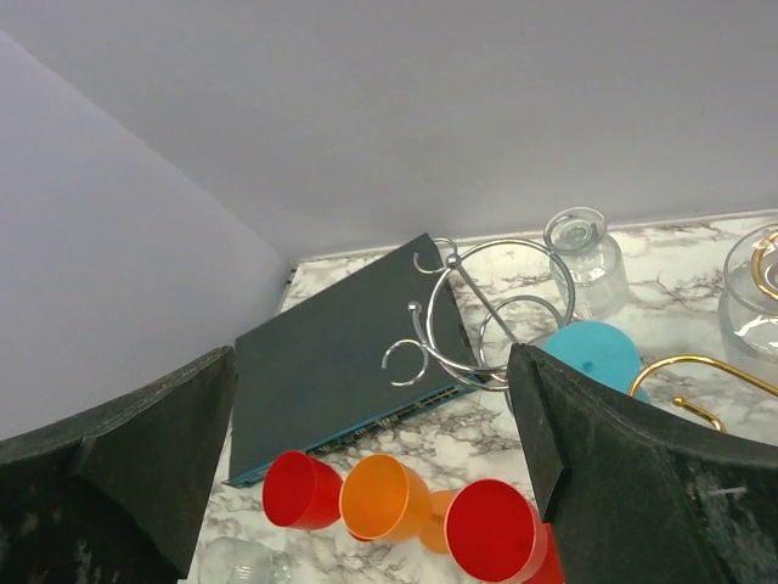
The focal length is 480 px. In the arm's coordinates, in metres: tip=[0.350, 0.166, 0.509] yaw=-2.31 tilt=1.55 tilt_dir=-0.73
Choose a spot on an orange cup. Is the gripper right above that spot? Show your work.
Orange cup: pixel (384, 498)
Spot straight below the gripper: (631, 576)
Offset right in the picture ≈ -0.225 m
Offset up in the picture ≈ 0.083 m
Picture right, in the arm's axes = (cos(yaw), sin(yaw)) = (cos(-2.31), sin(-2.31)) = (-0.674, -0.739)
Picture up, in the arm's axes = (-sin(yaw), cos(yaw)) = (0.739, -0.674)
Move = offset right · picture right + offset up · picture up = -0.225 · (-0.674, -0.739) + 0.083 · (0.739, -0.674) = (0.213, 0.110) m
Goal = tip + move = (0.350, 0.166) + (0.213, 0.110) = (0.563, 0.276) m
Distance to move = √(0.213² + 0.110²) = 0.240 m
Lined up (within 0.02 m)? 0.240 ≥ 0.02, so no
